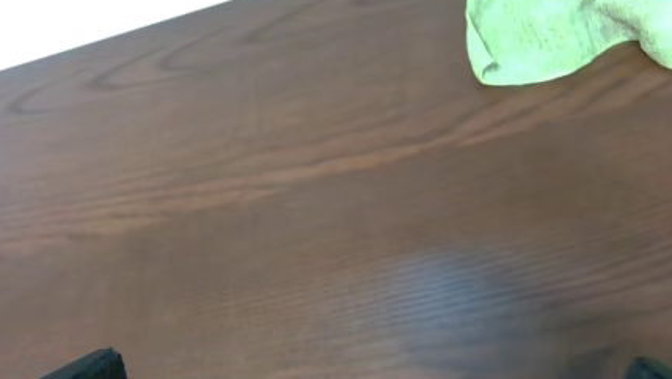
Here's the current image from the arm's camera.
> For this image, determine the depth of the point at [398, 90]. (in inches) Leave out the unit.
18.2
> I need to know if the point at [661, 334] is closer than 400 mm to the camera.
yes
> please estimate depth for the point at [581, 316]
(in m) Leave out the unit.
0.287
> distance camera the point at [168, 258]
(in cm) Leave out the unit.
41.2
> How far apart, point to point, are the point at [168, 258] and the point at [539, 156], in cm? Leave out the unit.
29.7
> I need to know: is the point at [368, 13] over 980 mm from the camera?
no
